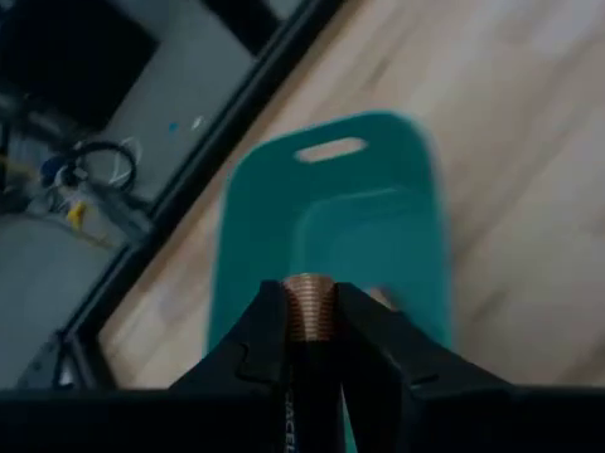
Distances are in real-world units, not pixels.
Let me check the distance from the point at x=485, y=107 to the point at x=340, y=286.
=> 16 centimetres
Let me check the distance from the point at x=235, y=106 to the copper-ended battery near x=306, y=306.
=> 23 centimetres
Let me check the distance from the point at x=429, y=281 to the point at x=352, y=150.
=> 7 centimetres
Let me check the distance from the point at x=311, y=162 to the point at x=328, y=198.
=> 3 centimetres
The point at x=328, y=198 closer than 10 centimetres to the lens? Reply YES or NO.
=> NO
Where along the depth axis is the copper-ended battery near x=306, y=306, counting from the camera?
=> 10 centimetres
